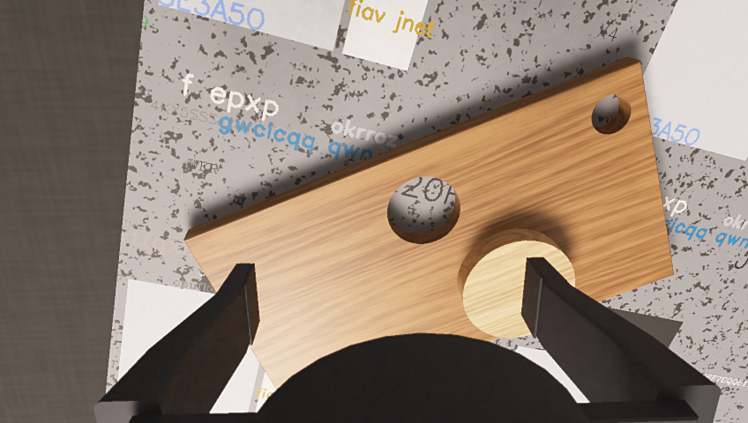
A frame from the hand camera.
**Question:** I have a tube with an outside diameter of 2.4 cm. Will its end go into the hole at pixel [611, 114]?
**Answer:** no

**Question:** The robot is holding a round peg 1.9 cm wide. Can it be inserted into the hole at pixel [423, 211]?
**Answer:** yes

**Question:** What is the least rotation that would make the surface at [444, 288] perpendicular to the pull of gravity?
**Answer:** roughly 0°

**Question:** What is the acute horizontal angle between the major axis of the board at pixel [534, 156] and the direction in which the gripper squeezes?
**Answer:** roughly 21°

